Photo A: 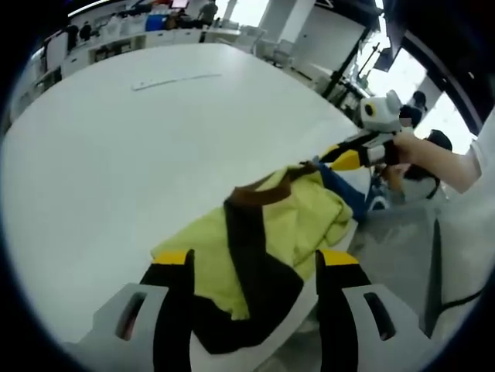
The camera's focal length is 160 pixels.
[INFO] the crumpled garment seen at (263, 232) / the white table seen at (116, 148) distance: 26 cm.
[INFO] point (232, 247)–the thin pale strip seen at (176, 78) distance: 46 cm.
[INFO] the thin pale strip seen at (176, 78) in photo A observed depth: 37 cm.
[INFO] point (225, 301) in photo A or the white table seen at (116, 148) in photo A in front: Point (225, 301) in photo A.
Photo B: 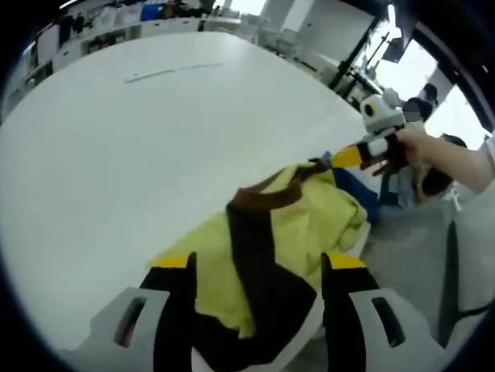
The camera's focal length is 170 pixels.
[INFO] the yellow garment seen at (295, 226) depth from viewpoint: 18 cm.
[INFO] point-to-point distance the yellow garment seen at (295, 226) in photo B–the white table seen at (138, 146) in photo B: 23 cm.
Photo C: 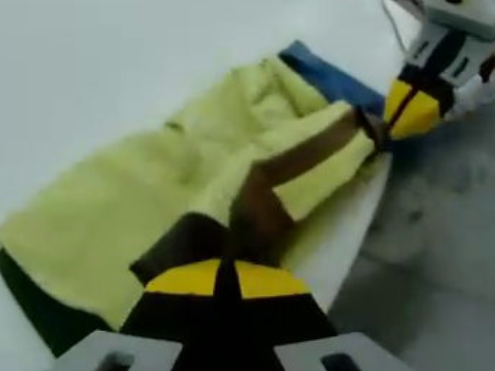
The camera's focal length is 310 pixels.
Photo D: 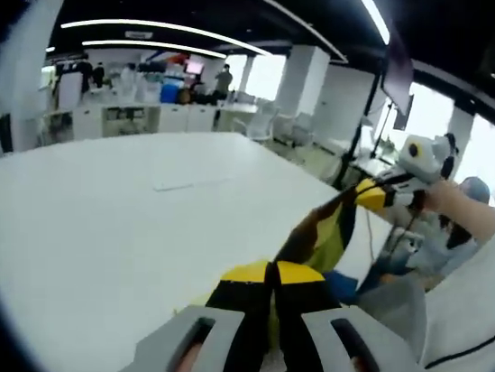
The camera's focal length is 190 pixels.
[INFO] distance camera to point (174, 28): 345 cm.
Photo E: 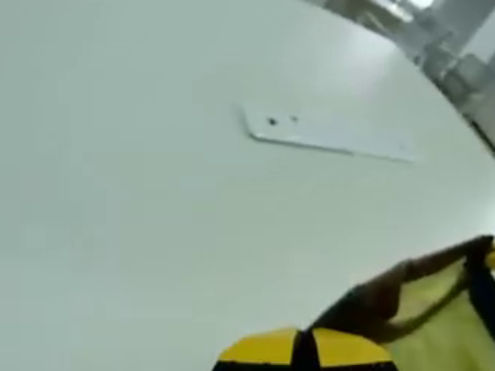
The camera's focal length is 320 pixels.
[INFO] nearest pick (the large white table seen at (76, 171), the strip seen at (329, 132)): The large white table.
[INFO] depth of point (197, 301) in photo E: 18 cm.
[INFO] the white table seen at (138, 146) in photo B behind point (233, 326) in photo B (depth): 9 cm.
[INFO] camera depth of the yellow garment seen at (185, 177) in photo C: 19 cm.
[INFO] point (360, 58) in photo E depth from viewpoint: 62 cm.
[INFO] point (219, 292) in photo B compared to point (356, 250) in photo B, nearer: Point (219, 292) in photo B.
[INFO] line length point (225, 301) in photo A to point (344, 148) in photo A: 29 cm.
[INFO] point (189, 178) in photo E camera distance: 23 cm.
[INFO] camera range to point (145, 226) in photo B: 16 cm.
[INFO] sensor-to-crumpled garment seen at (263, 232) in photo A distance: 19 cm.
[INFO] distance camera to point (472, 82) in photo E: 284 cm.
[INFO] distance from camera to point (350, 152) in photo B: 21 cm.
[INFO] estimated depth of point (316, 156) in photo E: 32 cm.
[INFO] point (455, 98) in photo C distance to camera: 20 cm.
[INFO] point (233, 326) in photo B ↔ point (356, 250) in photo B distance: 21 cm.
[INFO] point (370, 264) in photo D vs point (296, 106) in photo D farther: Point (296, 106) in photo D.
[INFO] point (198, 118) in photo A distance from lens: 29 cm.
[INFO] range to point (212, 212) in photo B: 19 cm.
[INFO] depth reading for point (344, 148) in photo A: 26 cm.
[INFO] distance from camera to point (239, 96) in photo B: 34 cm.
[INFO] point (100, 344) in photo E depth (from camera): 14 cm.
